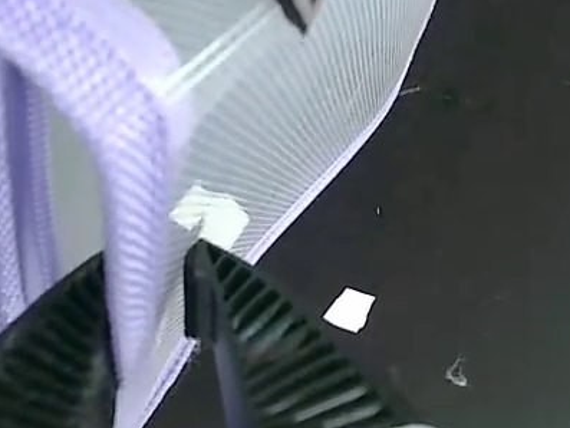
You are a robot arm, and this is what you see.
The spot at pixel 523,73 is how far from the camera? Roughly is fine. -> 320 millimeters
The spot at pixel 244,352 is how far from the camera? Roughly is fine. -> 99 millimeters
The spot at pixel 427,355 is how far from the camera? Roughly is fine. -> 398 millimeters
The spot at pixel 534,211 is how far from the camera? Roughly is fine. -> 376 millimeters
